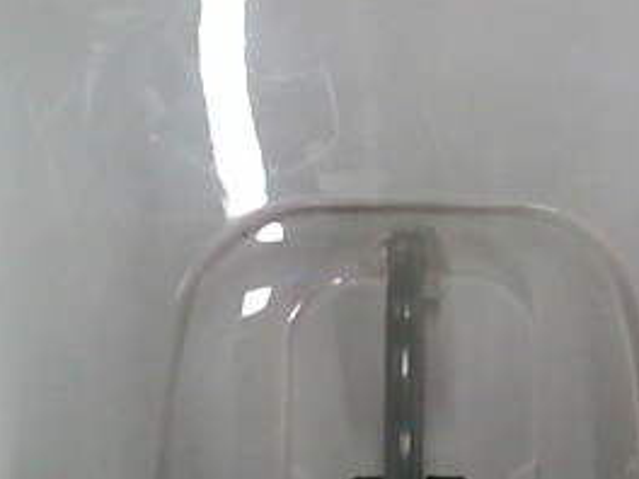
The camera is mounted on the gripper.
> How far into the scene is point (83,13), counting from the camera, in cm?
Close to 18.5 cm.
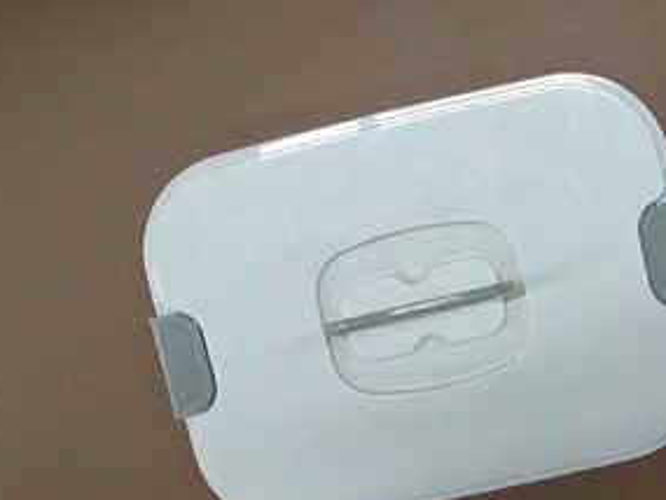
> How far into the scene is point (461,248), counting from the camera, in cm?
Close to 53.5 cm.
